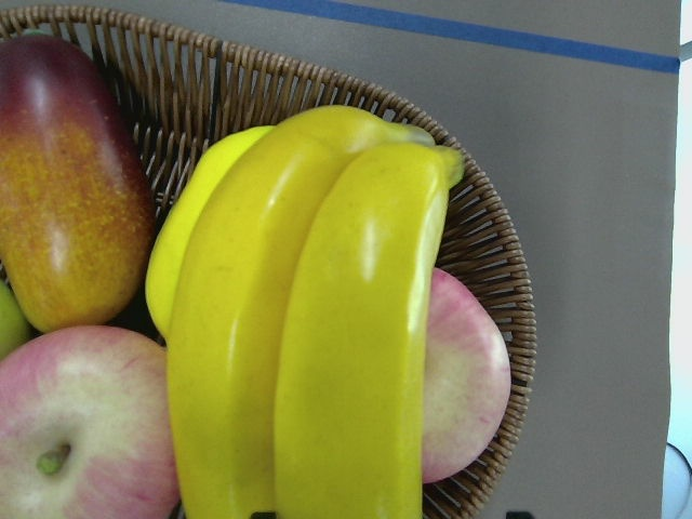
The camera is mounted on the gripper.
Query: closest to cam between point (333, 390) and point (234, 136)?
Result: Point (333, 390)
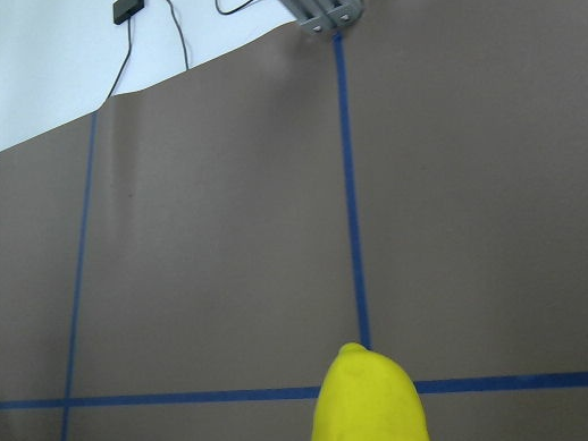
Query: closest to cam between point (481, 125) and point (41, 364)?
Result: Point (481, 125)
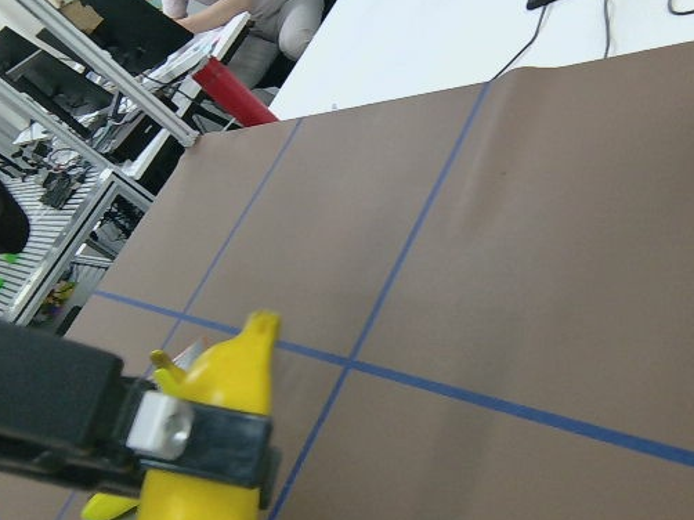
Query: closest to cam between point (473, 271) and point (351, 248)?
Result: Point (473, 271)
